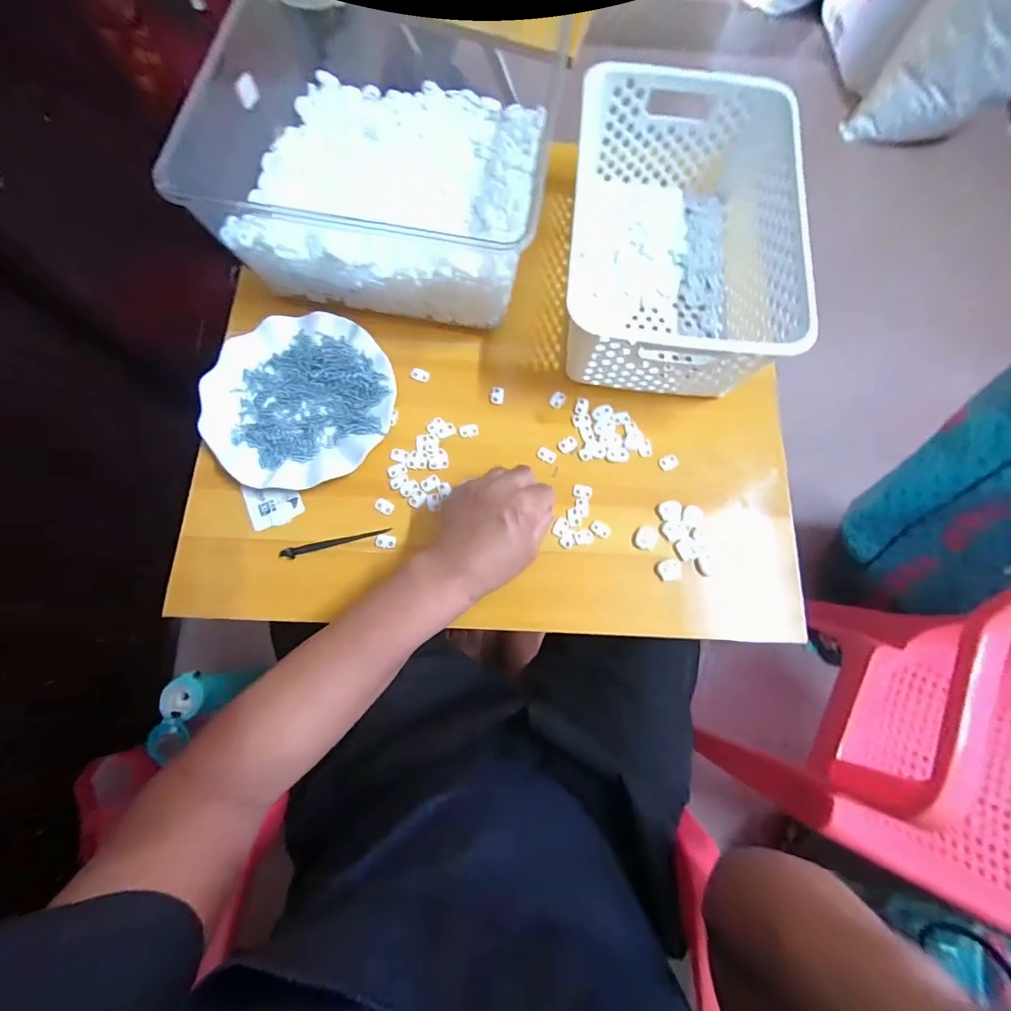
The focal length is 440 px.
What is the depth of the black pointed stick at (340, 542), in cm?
41.8
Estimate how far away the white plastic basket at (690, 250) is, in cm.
44.6
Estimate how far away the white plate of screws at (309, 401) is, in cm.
44.3
